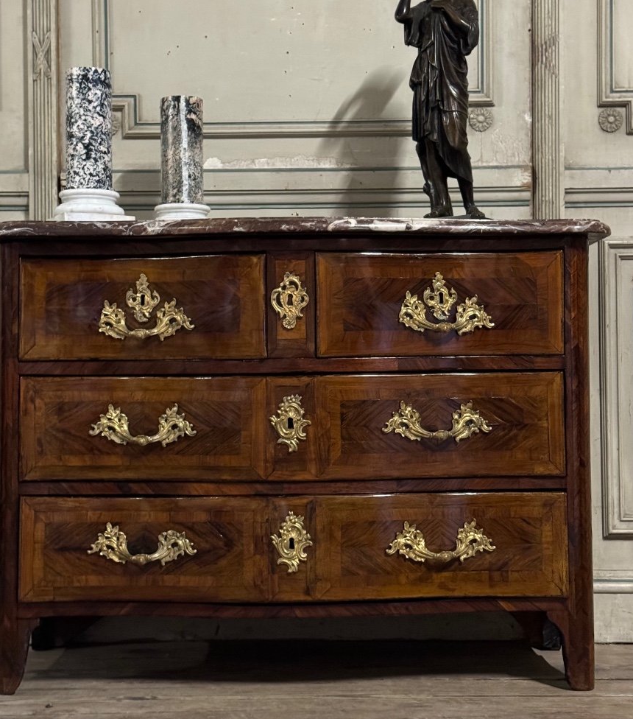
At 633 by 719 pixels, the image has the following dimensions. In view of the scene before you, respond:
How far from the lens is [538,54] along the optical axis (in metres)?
2.04

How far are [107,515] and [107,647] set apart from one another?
0.53m

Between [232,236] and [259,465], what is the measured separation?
1.34ft

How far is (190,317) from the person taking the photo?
153 cm

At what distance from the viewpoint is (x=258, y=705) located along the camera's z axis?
1570 millimetres

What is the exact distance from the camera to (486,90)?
2.05m

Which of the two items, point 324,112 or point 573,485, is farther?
point 324,112

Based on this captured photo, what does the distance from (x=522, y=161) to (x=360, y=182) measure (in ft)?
1.29

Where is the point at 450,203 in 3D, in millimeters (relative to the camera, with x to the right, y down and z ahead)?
(284, -332, 1829)

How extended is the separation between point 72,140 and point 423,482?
98cm

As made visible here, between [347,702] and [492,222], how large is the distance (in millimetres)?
902

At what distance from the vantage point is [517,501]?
5.12 feet

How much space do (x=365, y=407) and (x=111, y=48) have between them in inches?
44.7

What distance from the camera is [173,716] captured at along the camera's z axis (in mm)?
1527

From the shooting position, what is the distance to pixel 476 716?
1519 mm

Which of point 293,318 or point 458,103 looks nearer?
point 293,318

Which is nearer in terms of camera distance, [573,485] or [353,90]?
[573,485]

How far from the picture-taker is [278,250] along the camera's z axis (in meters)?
1.53

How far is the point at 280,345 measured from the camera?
5.01 feet

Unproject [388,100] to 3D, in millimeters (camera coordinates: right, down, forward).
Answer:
(173, -624, 2062)

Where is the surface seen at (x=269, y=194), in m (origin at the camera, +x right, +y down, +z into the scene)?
(-0.11, -0.40, 2.05)
